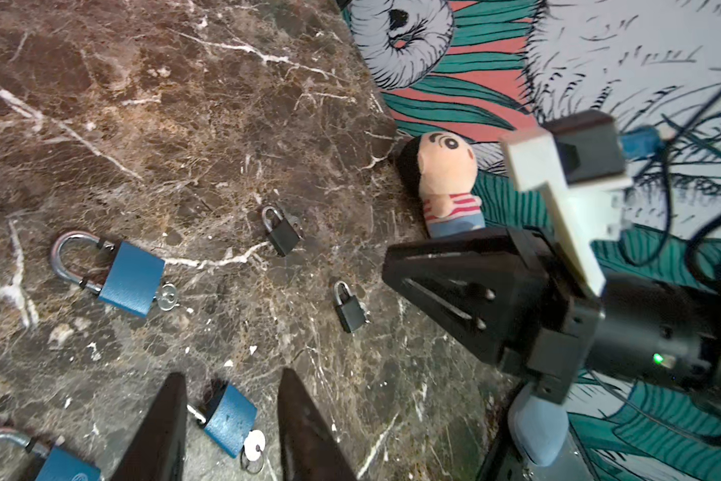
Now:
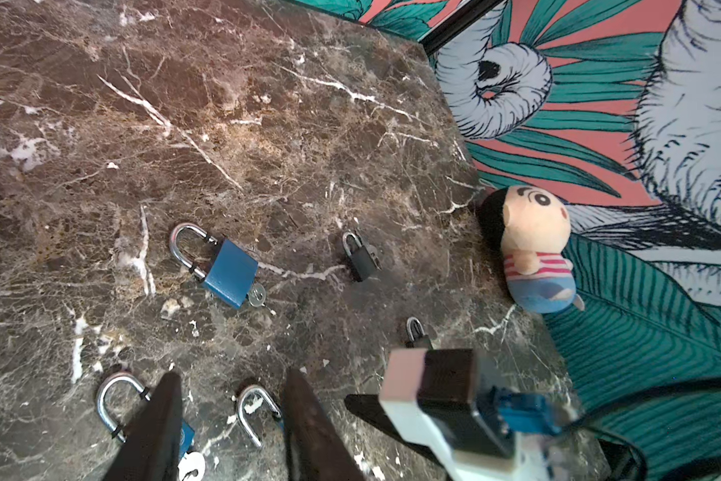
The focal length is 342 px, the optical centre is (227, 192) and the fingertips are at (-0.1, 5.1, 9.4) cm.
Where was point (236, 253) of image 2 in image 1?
[137, 255]
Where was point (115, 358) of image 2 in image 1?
out of view
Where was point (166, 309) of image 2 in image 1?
[55, 338]
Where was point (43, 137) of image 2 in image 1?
out of view
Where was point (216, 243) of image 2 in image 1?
[112, 248]
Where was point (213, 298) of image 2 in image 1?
[116, 311]
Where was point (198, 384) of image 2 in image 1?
[105, 413]
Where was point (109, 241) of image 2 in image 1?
out of view
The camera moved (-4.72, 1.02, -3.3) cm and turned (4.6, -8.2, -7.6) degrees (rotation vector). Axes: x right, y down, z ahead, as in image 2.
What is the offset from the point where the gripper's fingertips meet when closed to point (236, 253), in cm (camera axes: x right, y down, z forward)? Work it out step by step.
Match in image 1: (137, 255)
Lens distortion: small
Corrected for the turn = (137, 255) rotated by (-4.6, 8.2, 7.6) degrees = (177, 272)
Parallax in x = 177 - 236 = -59 px
Pixels from centre = 177 - 227 = -50 px
Depth = (focal length * move right - pixels from centre * move ahead) / parallax = (342 * (-4.72) - (-50) * (-3.3)) / (-59) = (-1614.24 - 165) / (-59) = -1779.24 / (-59) = 30.2 cm
Right of the camera ≈ 0.8 cm
Down from the camera ≈ 5.0 cm
Offset = (right, down, depth) - fingertips = (0.8, 5.0, 30.2) - (-0.1, 5.1, 9.4) = (0.9, -0.1, 20.8) cm
If I closed now, would that point be between the fingertips? no
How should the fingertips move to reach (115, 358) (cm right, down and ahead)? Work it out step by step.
Match in image 1: out of view, so can't triangulate
Estimated depth ≈ 24.6 cm
Right of the camera ≈ -8.0 cm
Down from the camera ≈ 11.2 cm
Offset = (right, down, depth) - fingertips = (-8.0, 11.2, 24.6) - (-0.1, 5.1, 9.4) = (-7.9, 6.1, 15.2) cm
If I closed now, would that point be between the fingertips? no
